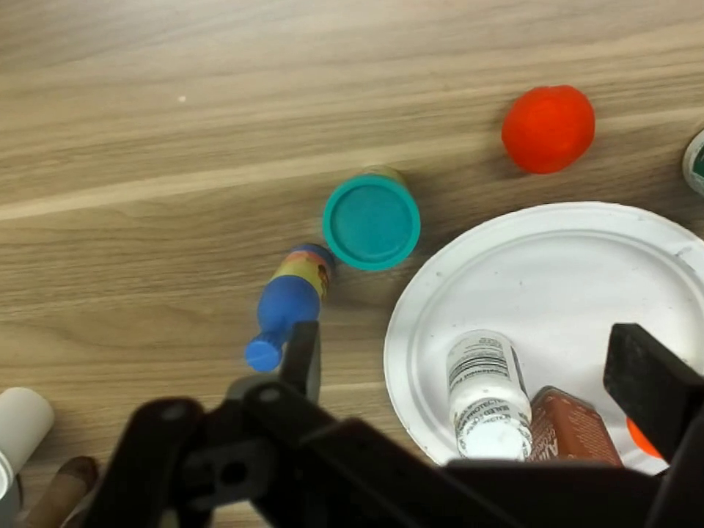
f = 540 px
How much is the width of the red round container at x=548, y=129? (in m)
0.044 m

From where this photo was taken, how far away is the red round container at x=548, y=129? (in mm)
257 mm

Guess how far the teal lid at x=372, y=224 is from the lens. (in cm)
28.0 cm

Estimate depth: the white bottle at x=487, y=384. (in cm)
29.9 cm

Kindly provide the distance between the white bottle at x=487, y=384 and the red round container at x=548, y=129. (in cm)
13.9 cm

